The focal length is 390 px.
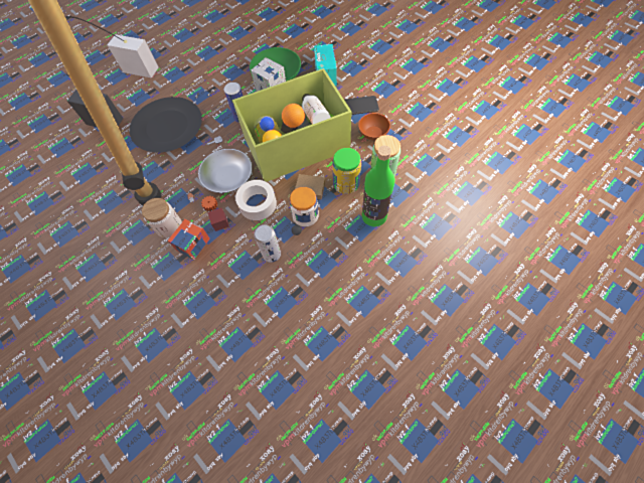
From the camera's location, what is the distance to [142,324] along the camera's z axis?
41.61 inches

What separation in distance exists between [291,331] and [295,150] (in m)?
0.530

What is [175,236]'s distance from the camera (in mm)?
1095

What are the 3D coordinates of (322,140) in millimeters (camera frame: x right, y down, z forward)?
(2, -307, 1189)

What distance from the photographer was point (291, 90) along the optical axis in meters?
1.230

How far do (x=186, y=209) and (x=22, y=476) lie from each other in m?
0.763

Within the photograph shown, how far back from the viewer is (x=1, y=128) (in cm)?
139.7

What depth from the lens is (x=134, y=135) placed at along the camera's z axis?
1339 millimetres

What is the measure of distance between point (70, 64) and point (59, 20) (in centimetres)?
8.9

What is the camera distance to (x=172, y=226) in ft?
3.726

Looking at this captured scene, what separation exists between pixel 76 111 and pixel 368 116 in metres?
0.984

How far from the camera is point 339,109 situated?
1.209m

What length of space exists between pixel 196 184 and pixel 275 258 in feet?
1.262

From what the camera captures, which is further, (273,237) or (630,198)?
(630,198)

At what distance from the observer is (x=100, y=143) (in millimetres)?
1346

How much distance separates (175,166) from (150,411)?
0.742 m

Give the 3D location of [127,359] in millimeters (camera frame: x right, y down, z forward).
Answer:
(-506, 307, 1017)

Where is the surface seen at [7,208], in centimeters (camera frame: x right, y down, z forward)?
(-99.8, -10.4, 124.3)

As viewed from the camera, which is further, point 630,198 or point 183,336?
point 630,198

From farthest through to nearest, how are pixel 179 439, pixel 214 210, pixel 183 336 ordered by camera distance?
pixel 214 210 > pixel 183 336 > pixel 179 439

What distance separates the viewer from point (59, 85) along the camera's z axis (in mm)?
1483

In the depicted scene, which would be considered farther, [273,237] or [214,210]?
[214,210]

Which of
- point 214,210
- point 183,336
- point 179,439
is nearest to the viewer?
point 179,439
